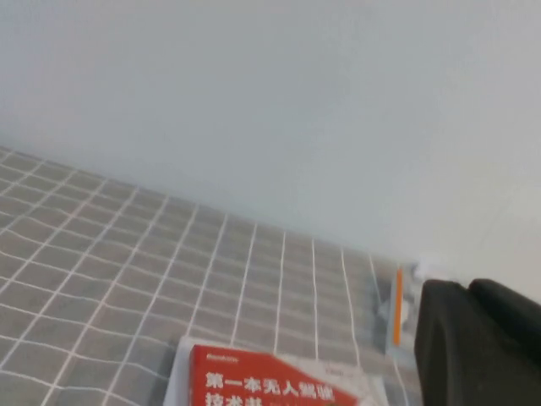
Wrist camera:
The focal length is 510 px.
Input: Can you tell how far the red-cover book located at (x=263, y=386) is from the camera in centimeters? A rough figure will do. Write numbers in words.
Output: forty-six centimetres
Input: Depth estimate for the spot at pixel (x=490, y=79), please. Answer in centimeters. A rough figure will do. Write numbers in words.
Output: sixty-eight centimetres
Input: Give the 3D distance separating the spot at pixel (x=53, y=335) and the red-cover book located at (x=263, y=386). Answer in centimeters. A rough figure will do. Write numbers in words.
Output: twenty-one centimetres
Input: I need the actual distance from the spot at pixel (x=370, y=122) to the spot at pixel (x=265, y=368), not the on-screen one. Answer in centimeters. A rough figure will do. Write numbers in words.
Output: forty centimetres
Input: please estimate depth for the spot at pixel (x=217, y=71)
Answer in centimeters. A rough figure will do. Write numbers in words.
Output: seventy-one centimetres
